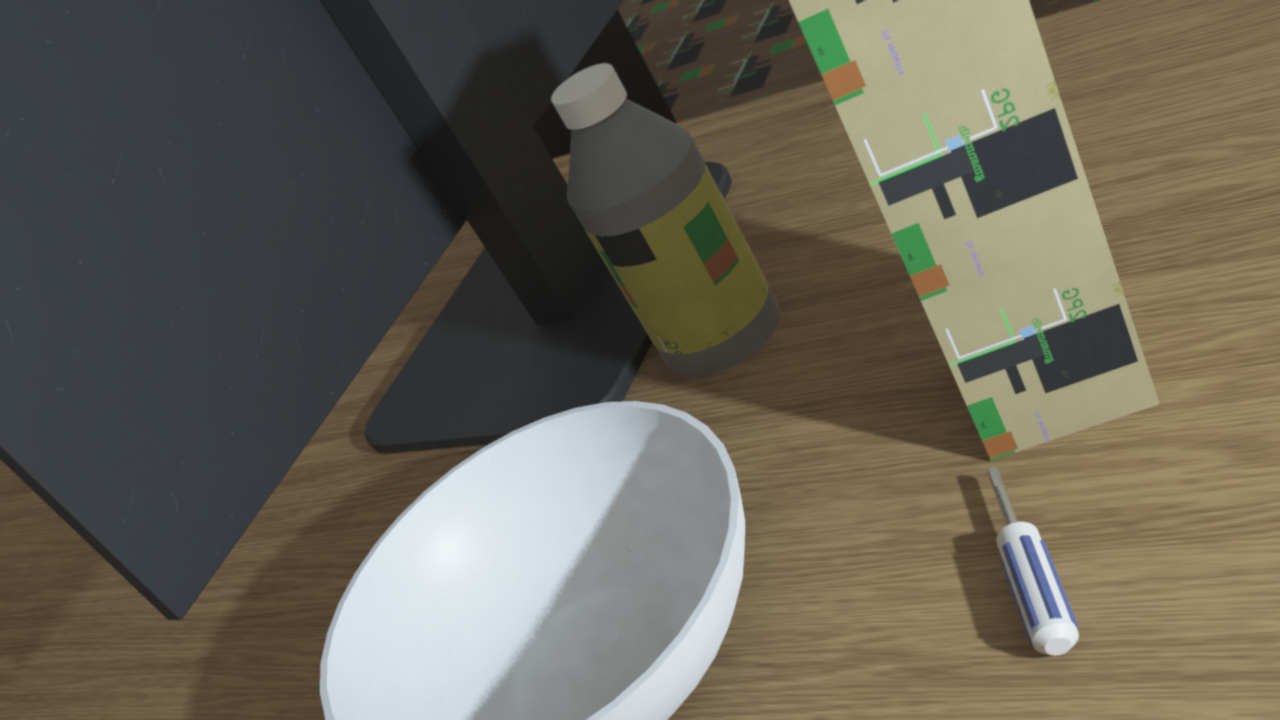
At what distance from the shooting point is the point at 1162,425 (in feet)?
1.452

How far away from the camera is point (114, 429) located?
47.1cm

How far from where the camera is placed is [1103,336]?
432 millimetres

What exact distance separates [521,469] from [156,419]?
0.145m

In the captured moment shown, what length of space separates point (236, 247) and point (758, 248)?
0.267 metres

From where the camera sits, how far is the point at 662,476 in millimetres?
501

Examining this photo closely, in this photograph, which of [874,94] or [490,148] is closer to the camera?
[874,94]

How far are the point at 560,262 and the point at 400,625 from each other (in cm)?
23.6

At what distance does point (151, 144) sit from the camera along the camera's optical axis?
0.497 metres

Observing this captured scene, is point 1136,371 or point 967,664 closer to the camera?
point 967,664

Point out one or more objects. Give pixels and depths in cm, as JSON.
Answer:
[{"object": "monitor", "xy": [278, 250], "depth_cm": 54.5}, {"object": "bowl", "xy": [548, 578], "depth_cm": 52.1}]

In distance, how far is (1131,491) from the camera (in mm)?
427

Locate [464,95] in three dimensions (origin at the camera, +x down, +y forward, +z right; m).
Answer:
(-0.130, 0.618, -0.086)

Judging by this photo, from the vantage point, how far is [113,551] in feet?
1.525

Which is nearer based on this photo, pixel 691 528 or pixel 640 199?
pixel 691 528

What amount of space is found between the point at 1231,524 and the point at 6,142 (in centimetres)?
43.6

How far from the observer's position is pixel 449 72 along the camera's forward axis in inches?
24.03

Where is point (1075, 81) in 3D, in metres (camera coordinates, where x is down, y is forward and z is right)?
(-0.142, 0.638, 0.221)
